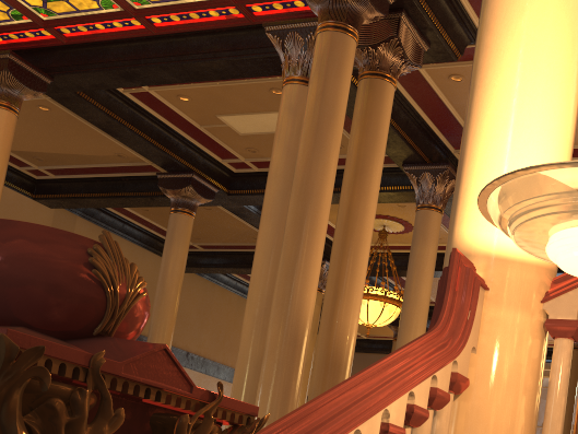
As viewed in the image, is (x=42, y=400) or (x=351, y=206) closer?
(x=42, y=400)

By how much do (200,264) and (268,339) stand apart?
39.8ft

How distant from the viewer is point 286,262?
797 centimetres

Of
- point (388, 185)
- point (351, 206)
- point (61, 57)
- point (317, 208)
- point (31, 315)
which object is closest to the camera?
point (31, 315)

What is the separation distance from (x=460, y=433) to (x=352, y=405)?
683mm

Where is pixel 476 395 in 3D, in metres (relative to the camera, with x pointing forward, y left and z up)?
(2.63, -0.53, -0.50)

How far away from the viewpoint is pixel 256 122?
42.8 feet

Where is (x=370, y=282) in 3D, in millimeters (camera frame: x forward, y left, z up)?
(19154, -1625, -1288)

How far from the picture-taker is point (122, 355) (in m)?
1.15

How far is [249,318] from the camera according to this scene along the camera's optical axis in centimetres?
898

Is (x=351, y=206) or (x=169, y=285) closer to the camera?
(x=351, y=206)

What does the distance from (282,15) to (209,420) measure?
30.3 feet

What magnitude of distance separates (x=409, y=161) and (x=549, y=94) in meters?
9.62

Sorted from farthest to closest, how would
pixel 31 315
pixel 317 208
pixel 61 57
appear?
pixel 61 57
pixel 317 208
pixel 31 315

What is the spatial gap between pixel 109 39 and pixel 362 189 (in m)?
4.00

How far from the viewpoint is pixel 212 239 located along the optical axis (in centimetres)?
1886

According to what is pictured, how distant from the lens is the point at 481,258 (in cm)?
277

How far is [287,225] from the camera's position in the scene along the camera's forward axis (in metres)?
8.11

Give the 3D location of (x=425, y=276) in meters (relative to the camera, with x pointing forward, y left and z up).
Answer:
(12.11, -1.73, -0.73)

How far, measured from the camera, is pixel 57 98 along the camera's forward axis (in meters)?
12.7

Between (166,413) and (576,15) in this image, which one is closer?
(166,413)

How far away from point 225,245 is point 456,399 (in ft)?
54.2

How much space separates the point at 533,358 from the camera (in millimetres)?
2699
